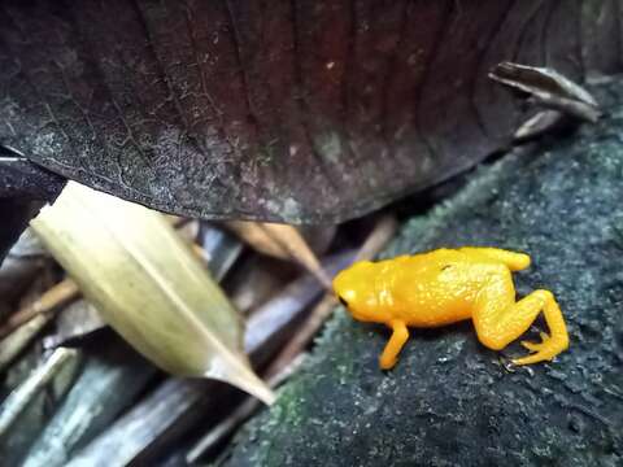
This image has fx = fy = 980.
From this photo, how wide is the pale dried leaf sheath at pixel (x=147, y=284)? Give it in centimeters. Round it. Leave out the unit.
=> 1
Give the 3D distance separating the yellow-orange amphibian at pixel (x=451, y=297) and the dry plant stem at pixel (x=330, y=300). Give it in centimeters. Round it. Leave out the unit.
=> 2
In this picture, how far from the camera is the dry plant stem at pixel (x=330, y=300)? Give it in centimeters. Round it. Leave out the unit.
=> 10
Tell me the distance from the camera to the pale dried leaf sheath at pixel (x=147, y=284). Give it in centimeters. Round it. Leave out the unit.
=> 8
